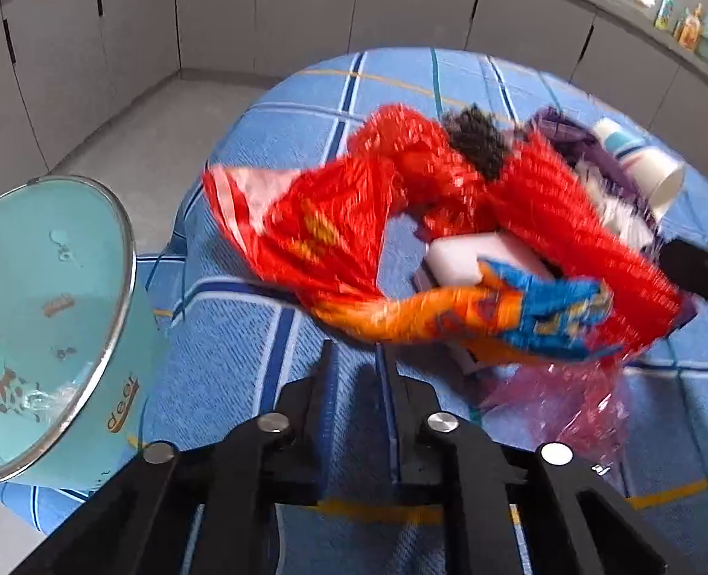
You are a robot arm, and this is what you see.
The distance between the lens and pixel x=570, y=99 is 14.7 inches.
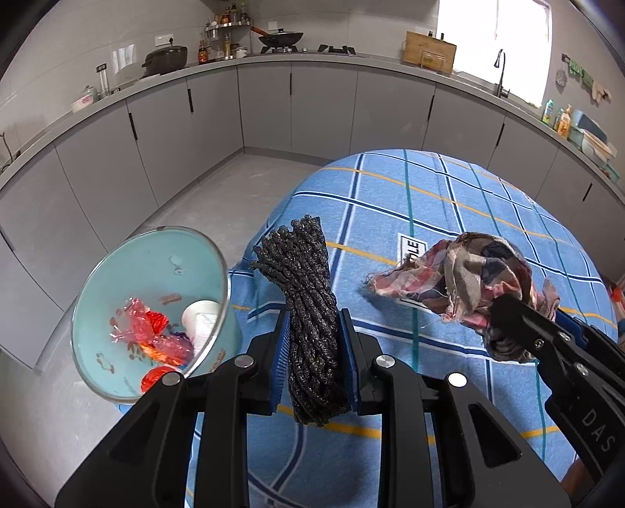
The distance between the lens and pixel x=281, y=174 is 60.1 inches.
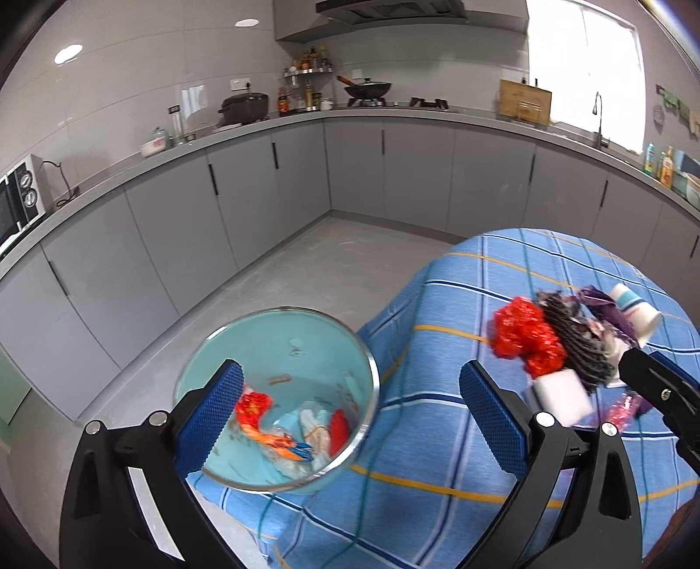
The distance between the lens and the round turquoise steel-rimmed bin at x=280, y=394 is 16.2 inches.
